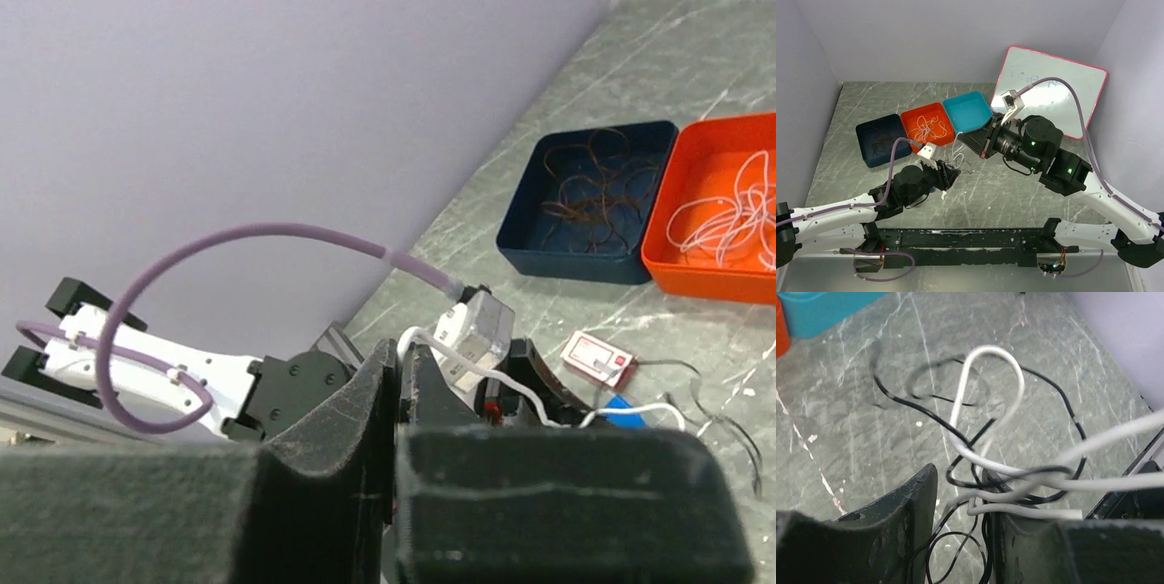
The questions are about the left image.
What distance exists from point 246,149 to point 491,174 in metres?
0.362

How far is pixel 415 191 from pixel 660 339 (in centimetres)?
44.3

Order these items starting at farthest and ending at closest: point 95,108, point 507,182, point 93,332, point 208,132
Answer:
1. point 507,182
2. point 208,132
3. point 95,108
4. point 93,332

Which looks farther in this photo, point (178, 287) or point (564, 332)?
point (178, 287)

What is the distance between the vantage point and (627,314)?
21.56 inches

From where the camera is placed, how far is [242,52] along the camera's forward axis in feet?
2.091

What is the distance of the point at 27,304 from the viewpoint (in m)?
0.651

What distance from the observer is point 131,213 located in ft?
2.156

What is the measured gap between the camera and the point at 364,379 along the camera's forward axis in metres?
0.111

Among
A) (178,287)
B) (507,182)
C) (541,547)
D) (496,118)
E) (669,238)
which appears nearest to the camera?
(541,547)

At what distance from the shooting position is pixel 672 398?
1.567ft

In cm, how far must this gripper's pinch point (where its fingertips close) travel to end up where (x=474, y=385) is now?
15.1

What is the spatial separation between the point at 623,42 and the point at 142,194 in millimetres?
708

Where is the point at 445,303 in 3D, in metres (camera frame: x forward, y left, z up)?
(0.732, -0.081, -0.016)

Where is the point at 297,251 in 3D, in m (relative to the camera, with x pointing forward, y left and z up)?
(0.782, 0.132, 0.058)

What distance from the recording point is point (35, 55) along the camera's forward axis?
55.4cm

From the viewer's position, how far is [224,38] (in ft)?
2.041

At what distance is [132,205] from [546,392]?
0.550 meters

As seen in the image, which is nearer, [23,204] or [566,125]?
[23,204]

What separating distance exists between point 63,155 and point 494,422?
1.850ft

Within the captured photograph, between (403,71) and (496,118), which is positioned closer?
(403,71)

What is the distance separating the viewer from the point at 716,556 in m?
0.028

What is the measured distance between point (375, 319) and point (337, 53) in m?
0.376

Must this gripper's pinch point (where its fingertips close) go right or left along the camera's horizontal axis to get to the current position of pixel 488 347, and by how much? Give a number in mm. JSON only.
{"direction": "right", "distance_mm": 48}

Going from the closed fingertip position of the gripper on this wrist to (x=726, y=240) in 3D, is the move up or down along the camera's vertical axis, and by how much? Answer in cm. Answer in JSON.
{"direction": "up", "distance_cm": 7.0}

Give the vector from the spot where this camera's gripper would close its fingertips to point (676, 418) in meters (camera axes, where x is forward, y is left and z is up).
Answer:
(0.317, -0.261, -0.098)

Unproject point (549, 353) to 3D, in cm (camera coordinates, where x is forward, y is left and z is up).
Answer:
(58.8, -18.4, -7.0)
